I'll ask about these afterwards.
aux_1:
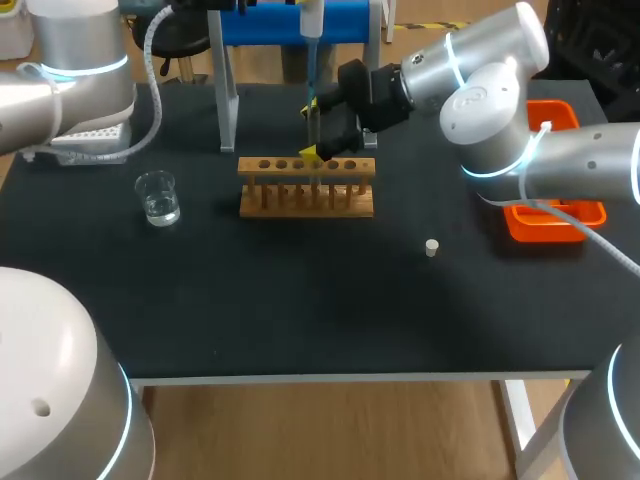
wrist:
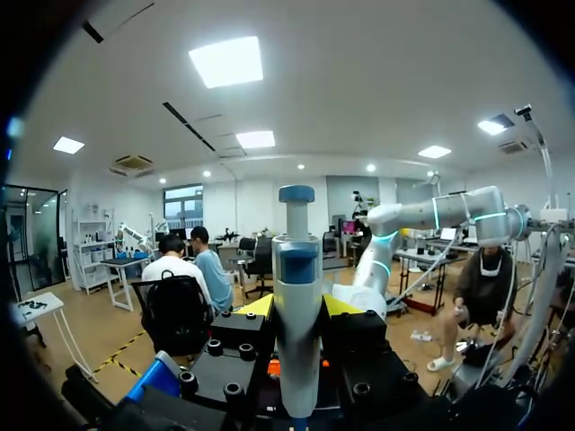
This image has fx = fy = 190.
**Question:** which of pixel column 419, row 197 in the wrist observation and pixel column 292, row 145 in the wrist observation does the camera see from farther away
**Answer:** pixel column 419, row 197 in the wrist observation

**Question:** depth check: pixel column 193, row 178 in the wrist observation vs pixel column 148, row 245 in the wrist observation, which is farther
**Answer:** pixel column 193, row 178 in the wrist observation

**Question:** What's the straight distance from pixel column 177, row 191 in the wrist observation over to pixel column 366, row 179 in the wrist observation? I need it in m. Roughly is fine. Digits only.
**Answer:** 5.9

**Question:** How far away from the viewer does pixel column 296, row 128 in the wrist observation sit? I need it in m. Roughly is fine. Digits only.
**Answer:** 2.7

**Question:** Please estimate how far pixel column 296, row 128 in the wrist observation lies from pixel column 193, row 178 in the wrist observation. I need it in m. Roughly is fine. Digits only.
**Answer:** 3.3

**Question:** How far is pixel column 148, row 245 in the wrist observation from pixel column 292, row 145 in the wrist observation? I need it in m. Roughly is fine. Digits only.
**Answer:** 3.0

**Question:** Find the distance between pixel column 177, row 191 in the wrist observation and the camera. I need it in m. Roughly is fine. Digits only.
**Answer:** 5.1

